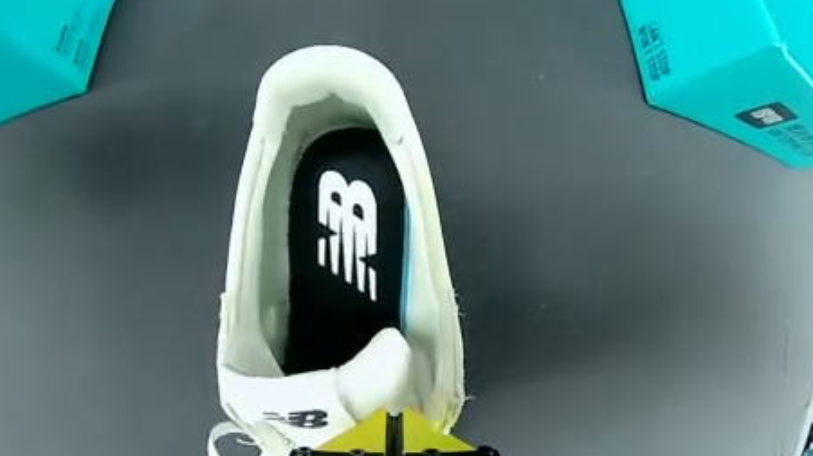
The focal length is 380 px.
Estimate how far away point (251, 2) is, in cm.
19.3
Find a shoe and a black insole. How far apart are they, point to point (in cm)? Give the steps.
Shoe: pixel (337, 310), depth ~ 17.9 cm
Black insole: pixel (348, 208), depth ~ 17.2 cm
Difference in the image plane ~ 4.8 cm
Depth difference = 17.9 - 17.2 = 0.7 cm
Total distance = sqrt(difference in the image plane**2 + depth difference**2) = sqrt(4.8**2 + 0.7**2) = 4.9 cm
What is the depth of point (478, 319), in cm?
22.6
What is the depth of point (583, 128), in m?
0.229
